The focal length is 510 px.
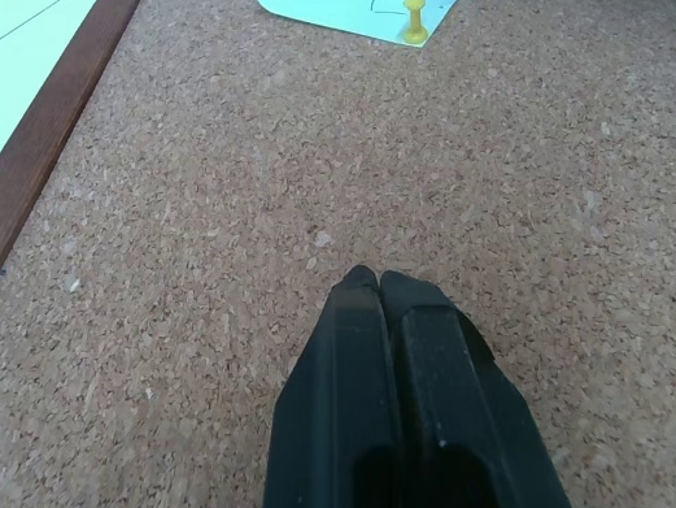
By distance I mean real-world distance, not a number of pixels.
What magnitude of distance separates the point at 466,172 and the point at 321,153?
3.7 centimetres

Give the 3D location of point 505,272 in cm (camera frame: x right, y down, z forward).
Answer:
(3.5, 0.4, 10.6)

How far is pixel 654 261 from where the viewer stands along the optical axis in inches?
4.06

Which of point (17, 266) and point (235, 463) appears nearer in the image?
point (235, 463)

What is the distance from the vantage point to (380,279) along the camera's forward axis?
3.86 inches

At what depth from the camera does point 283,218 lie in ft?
0.398

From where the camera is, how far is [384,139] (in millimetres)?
133

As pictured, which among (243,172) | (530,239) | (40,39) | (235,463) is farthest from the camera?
(40,39)

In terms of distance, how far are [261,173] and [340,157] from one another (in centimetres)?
2.1

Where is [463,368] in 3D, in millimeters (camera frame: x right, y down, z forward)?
(17, 16, 70)

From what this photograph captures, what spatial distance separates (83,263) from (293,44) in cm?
9.6

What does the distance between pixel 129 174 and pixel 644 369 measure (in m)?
0.128

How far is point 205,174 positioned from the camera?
13.3 centimetres

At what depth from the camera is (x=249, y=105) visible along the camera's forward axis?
0.487ft

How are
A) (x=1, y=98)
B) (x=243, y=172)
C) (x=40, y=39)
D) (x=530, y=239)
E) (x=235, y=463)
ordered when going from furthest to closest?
(x=40, y=39)
(x=1, y=98)
(x=243, y=172)
(x=530, y=239)
(x=235, y=463)

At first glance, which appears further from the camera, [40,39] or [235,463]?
[40,39]

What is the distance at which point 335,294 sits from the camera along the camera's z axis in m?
0.089

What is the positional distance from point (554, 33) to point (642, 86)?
0.033m

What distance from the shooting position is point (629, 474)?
3.20 inches

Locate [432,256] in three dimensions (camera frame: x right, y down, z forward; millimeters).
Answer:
(20, 1, 110)

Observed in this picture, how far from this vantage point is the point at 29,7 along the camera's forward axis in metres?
0.225

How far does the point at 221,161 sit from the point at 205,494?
0.270 ft

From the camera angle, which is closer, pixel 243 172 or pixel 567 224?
pixel 567 224
